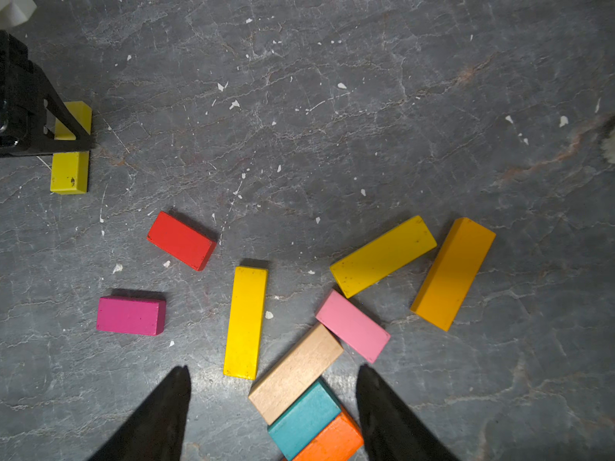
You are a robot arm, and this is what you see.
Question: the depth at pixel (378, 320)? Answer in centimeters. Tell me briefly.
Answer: The depth is 25.1 cm.

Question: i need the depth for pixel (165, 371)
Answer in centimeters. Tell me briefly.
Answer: The camera is 23.5 cm from pixel (165, 371).

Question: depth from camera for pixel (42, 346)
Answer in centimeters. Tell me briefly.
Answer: That's 23.0 cm.

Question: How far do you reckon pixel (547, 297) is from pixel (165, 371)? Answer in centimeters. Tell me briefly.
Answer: Around 35.9 cm.

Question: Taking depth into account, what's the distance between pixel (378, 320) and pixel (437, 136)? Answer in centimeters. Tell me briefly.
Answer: Just about 17.7 cm.

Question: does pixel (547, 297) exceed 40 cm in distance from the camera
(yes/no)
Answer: no

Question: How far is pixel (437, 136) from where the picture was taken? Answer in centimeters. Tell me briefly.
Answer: Around 27.0 cm.

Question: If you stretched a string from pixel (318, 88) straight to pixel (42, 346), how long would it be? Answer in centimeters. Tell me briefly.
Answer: The distance is about 37.1 cm.

